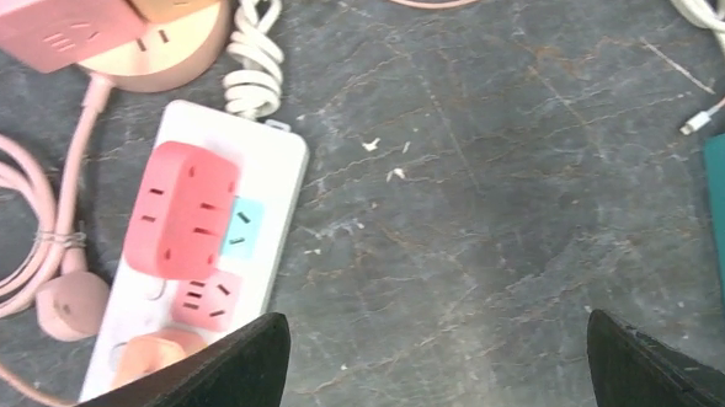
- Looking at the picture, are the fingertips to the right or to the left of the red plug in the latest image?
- right
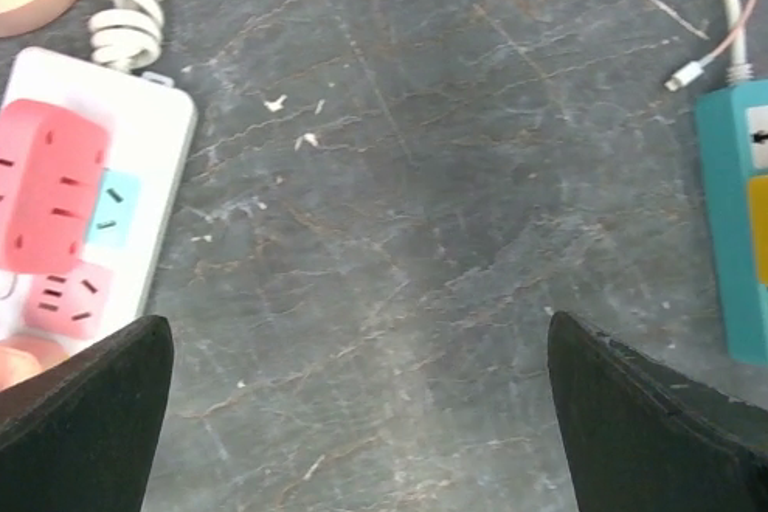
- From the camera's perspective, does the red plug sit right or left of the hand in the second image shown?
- left
